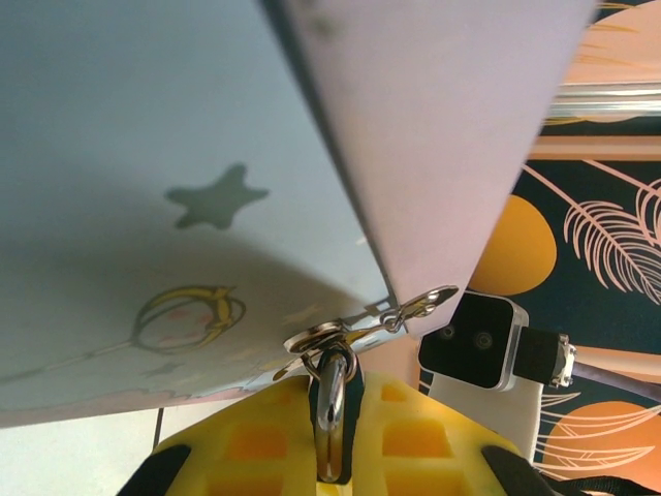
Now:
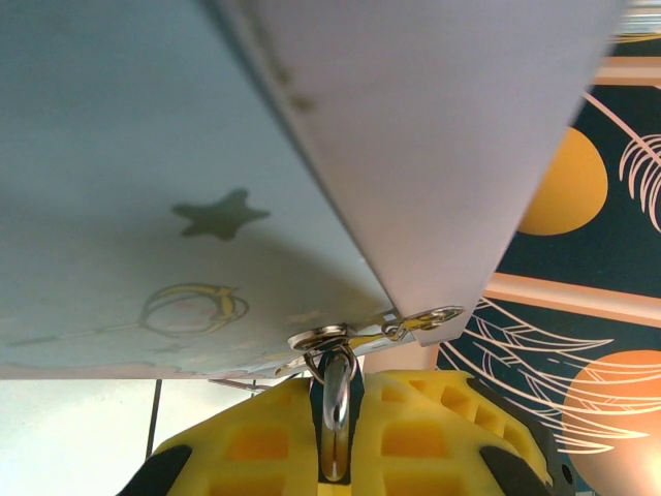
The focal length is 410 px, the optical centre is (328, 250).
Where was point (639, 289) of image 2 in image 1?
[597, 342]
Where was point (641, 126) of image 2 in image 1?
[578, 194]
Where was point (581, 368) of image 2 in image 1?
[554, 423]
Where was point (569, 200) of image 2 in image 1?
[524, 262]
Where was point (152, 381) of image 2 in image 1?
hidden
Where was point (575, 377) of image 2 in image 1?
[549, 433]
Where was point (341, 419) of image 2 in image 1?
moved
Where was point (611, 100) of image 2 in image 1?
[549, 173]
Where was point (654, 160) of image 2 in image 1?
[592, 223]
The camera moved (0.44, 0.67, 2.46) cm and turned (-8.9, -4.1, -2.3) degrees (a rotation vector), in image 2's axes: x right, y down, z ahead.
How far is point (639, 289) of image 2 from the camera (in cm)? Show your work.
Match in image 1: (597, 342)
Lens distortion: small
Corrected for the turn = (597, 342) rotated by (8.9, 4.1, 2.3) degrees = (631, 291)
Shift in x = 631 - 639 = -8 px, too small to triangulate
Estimated depth ≈ 59.5 cm
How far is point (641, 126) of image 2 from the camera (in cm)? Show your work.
Match in image 1: (578, 194)
Lens distortion: small
Corrected for the turn = (578, 194) rotated by (8.9, 4.1, 2.3) degrees = (633, 134)
Shift in x = 633 - 641 = -8 px, too small to triangulate
Estimated depth ≈ 59.9 cm
